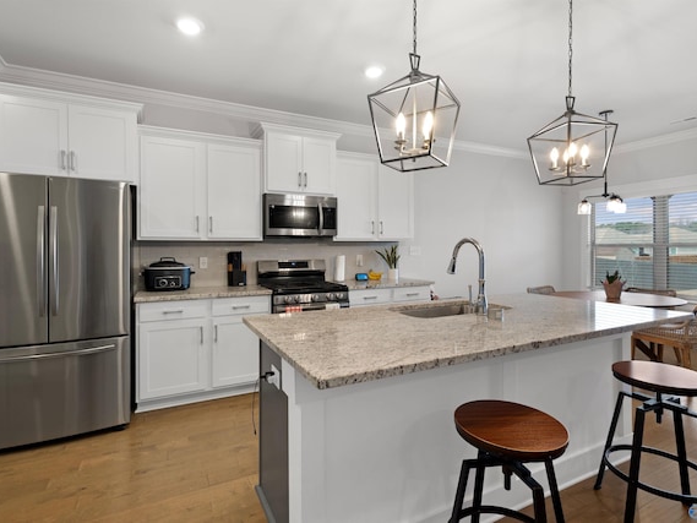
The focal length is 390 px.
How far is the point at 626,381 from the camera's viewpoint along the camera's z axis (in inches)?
73.0

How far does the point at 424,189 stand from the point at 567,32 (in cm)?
253

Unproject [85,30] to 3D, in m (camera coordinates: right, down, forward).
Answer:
(-1.74, -1.53, 2.55)

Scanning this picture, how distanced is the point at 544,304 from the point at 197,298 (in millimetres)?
2562

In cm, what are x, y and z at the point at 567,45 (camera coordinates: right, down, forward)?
(155, -153, 274)

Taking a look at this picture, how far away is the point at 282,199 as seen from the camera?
3731 mm

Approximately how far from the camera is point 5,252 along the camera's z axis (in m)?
2.41

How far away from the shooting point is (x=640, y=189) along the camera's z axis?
207 inches

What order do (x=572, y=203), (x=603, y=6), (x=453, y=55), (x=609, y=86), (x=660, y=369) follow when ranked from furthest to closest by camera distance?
(x=572, y=203)
(x=609, y=86)
(x=453, y=55)
(x=603, y=6)
(x=660, y=369)

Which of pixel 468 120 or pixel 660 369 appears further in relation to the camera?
pixel 468 120

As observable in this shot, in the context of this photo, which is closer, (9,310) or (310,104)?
(9,310)

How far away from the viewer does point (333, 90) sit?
3517 mm

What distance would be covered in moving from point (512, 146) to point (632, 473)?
4689 millimetres

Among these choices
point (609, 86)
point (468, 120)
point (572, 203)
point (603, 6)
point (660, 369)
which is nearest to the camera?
point (660, 369)

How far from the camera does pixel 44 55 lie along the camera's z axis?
9.43ft

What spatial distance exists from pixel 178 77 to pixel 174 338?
2.17 meters

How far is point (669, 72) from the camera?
3.19m

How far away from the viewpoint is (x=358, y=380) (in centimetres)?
113

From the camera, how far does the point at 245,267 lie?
3.96m

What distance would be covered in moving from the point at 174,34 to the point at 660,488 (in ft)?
13.1

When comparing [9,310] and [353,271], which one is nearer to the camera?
[9,310]

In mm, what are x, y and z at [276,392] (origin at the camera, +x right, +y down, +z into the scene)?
(-308, 558, 1646)

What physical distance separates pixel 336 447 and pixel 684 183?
18.5 feet
